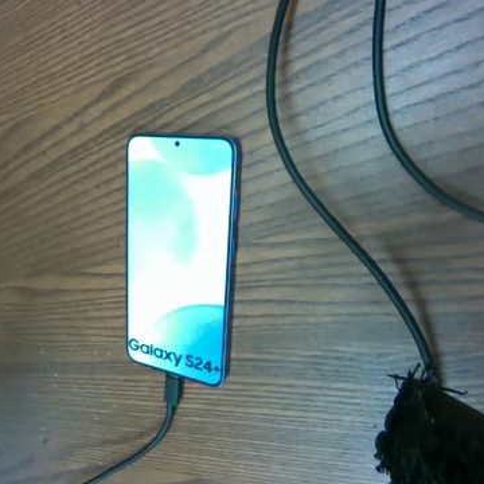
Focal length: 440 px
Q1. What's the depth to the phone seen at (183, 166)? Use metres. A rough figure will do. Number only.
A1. 0.26

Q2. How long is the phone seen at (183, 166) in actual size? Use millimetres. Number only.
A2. 158

